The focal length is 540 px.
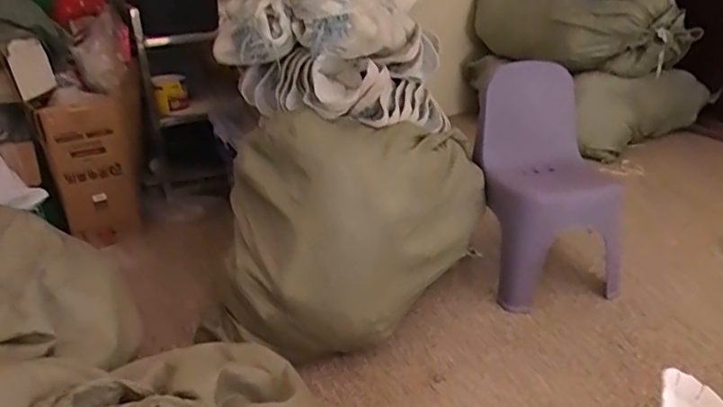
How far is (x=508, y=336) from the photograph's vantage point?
4.337 ft

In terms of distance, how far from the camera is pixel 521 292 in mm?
1410

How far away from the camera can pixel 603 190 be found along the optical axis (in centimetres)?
138.4

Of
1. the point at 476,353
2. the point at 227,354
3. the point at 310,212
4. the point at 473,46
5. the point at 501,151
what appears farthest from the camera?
the point at 473,46

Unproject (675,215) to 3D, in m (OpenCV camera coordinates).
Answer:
(0.994, 0.038, 1.723)

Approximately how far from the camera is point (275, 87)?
123.3cm

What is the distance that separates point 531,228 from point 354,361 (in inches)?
22.45

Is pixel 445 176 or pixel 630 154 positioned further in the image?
pixel 630 154

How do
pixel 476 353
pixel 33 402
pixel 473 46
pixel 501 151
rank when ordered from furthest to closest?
pixel 473 46 → pixel 501 151 → pixel 476 353 → pixel 33 402

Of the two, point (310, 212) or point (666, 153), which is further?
point (666, 153)

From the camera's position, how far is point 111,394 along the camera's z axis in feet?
2.44

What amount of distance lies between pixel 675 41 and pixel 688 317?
1255 millimetres

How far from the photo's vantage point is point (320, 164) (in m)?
1.15

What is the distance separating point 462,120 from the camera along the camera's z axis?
2273 millimetres

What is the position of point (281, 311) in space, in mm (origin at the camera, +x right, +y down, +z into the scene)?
(-178, 237, 1203)

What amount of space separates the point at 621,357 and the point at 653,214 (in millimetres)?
620

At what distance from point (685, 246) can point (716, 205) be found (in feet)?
1.19

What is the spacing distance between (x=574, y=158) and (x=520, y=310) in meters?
0.42

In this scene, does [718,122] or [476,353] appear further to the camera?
[718,122]

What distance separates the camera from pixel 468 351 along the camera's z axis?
129.1cm

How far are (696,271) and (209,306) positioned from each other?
1.30 metres

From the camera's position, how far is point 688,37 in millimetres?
2124

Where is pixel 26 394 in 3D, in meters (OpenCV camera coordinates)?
(-0.421, 0.240, 0.684)
